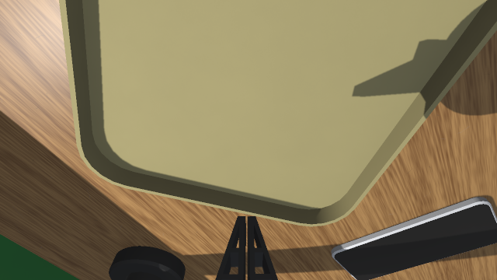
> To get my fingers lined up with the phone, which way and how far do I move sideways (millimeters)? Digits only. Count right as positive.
180
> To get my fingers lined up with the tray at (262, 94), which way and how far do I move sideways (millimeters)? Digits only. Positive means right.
11
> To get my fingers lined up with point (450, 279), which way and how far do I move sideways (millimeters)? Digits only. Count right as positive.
253
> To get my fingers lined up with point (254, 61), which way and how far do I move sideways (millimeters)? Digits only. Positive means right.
5
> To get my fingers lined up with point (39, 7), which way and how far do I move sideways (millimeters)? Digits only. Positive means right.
-129
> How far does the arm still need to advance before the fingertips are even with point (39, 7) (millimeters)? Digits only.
106
